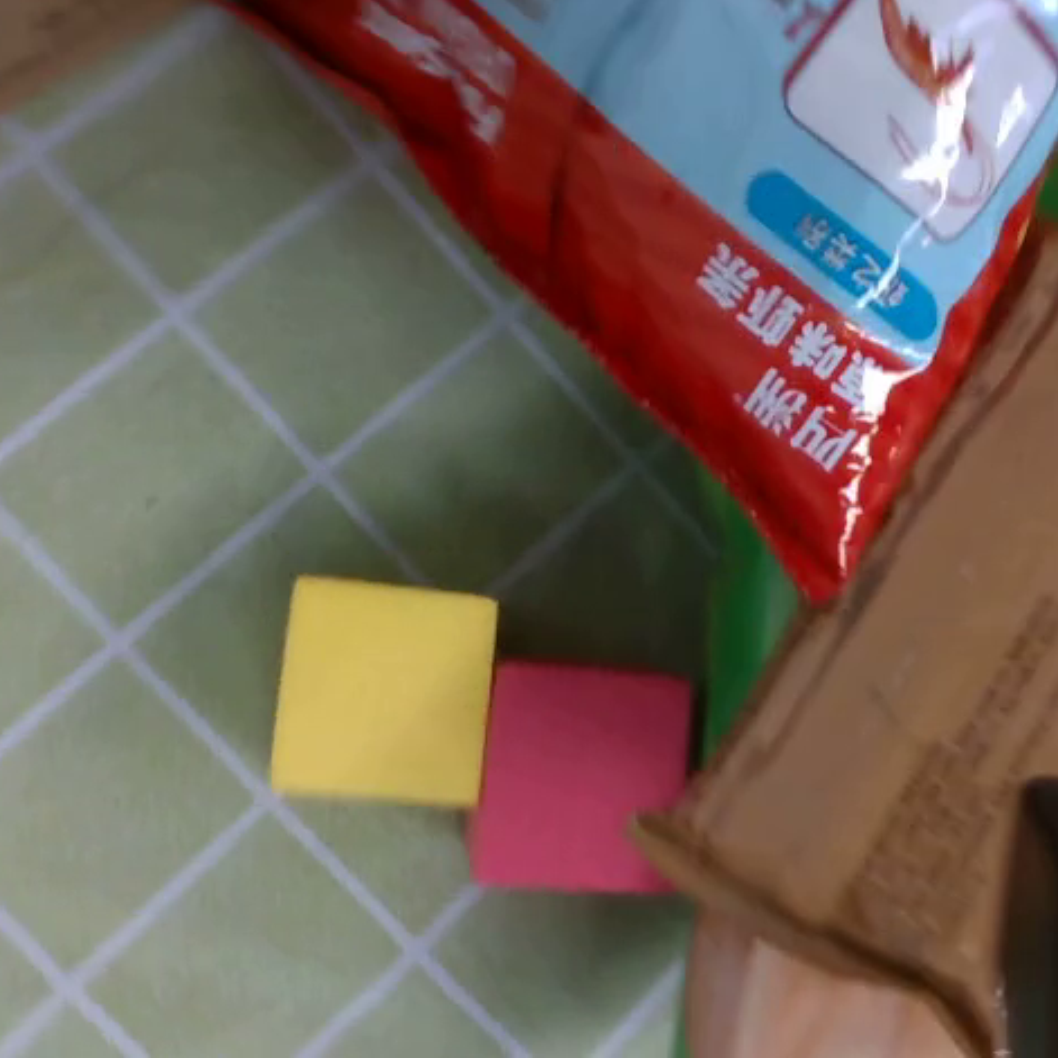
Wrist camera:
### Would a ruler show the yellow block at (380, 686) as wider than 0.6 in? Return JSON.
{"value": true}

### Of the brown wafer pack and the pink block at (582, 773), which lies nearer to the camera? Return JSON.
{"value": "brown wafer pack"}

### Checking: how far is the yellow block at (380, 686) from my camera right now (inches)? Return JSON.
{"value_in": 9.1}

